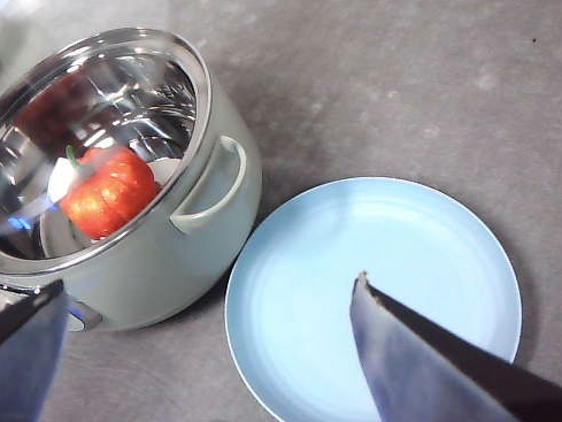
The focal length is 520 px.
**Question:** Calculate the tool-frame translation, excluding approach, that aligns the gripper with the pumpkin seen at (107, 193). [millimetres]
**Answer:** Left 81 millimetres, down 77 millimetres.

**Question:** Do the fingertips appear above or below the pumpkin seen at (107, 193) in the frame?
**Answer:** Below.

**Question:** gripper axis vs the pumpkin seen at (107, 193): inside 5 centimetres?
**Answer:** No.

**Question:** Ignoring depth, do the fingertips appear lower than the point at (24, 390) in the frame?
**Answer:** No.

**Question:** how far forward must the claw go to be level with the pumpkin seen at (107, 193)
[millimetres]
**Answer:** 269 millimetres.

